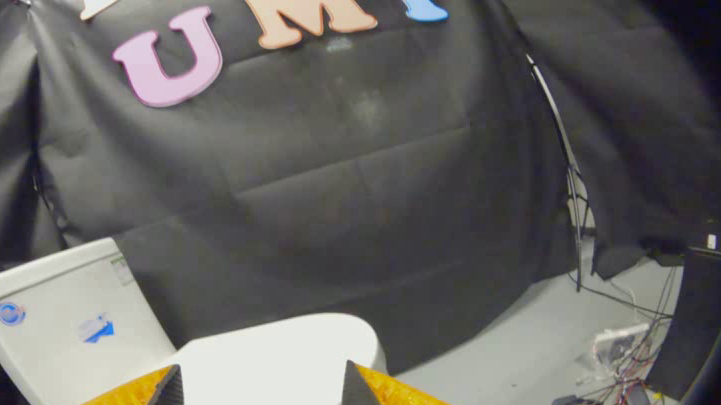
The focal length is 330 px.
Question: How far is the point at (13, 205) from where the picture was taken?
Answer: roughly 45.5 centimeters

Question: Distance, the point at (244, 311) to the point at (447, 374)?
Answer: roughly 58.4 centimeters

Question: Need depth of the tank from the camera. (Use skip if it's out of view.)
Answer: roughly 31.3 centimeters

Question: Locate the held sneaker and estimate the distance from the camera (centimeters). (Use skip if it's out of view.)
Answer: skip

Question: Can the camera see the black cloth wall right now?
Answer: yes

